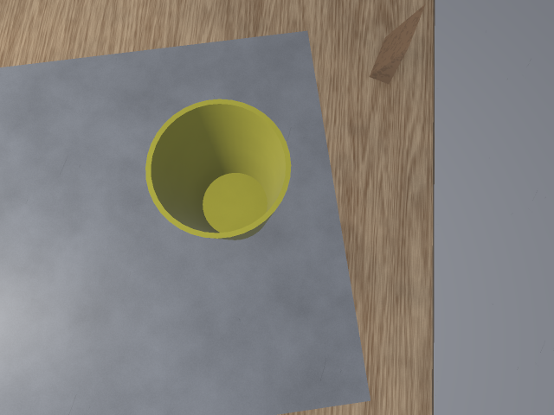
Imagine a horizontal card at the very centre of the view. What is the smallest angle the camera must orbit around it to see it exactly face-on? about 12°
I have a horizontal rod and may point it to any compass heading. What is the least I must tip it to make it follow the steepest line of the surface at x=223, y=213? about 0°
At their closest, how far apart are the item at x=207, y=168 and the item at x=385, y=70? about 13.2 centimeters
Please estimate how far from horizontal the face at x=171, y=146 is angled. about 83°
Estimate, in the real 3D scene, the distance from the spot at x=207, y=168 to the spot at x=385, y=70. about 16.8 centimeters
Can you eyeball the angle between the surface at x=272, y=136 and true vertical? about 8°
